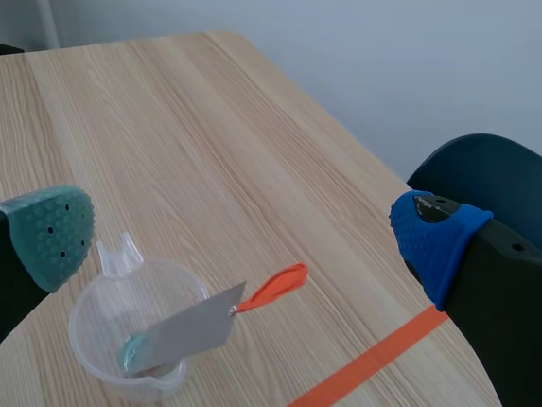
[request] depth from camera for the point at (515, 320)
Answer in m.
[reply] 0.074
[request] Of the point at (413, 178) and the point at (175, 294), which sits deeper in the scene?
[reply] point at (413, 178)
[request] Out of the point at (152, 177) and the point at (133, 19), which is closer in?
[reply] point at (152, 177)
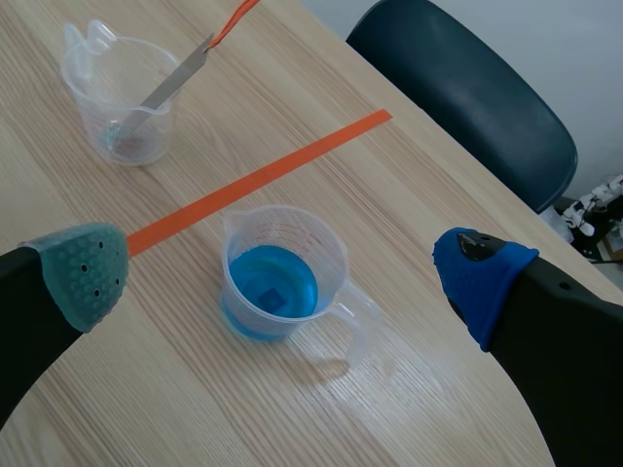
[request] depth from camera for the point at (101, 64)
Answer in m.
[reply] 0.339
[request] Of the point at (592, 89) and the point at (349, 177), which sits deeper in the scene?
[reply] point at (592, 89)
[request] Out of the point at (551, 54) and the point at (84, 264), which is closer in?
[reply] point at (84, 264)
